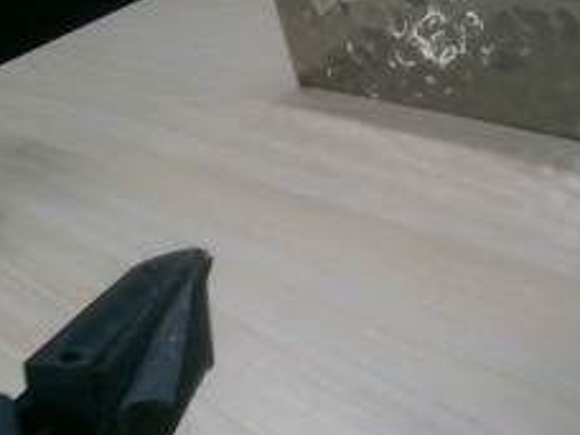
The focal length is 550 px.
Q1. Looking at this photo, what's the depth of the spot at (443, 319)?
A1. 20.9 cm

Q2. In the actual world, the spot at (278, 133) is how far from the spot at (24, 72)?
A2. 33.2 cm

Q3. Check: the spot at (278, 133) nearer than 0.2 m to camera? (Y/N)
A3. N

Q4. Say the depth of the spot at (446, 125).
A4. 31.5 cm

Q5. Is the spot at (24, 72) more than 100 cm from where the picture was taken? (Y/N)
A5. N

